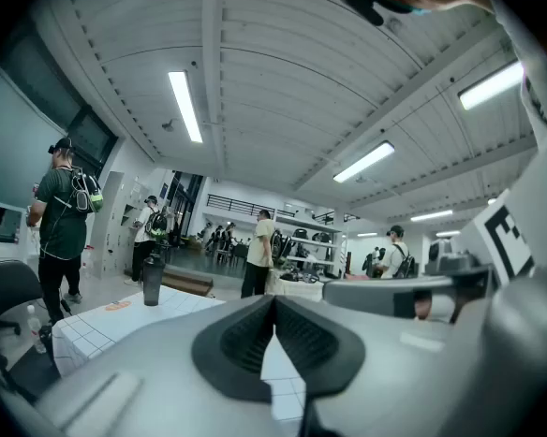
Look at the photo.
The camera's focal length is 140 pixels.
How far do you reckon point [248, 167] is from point [381, 192] in metres? Digits only.
3.4
quick check: point [364, 197] or point [277, 111] closer to cam?
point [277, 111]
Can you tell how far point [248, 167] is from the camera in metres? Digits only.
3.3
What is the Euclidean distance between point [277, 111] and point [251, 286] in metres? Digits only.
2.5
Is point [381, 192] set back farther from the camera than point [139, 235]? Return a boolean.
True
